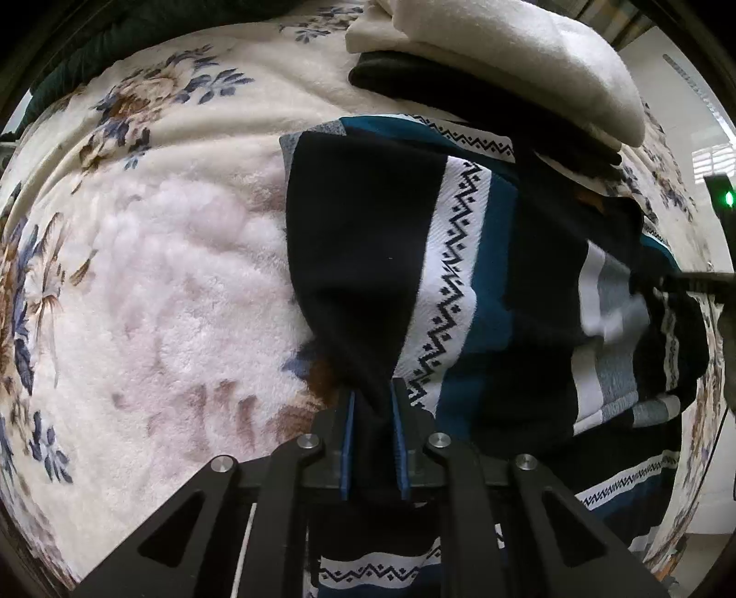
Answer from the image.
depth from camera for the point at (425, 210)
140 millimetres
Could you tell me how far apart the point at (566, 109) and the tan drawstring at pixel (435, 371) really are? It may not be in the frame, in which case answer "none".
none
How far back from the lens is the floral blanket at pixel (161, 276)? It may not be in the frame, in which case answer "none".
131 millimetres
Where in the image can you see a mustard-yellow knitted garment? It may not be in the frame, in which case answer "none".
none
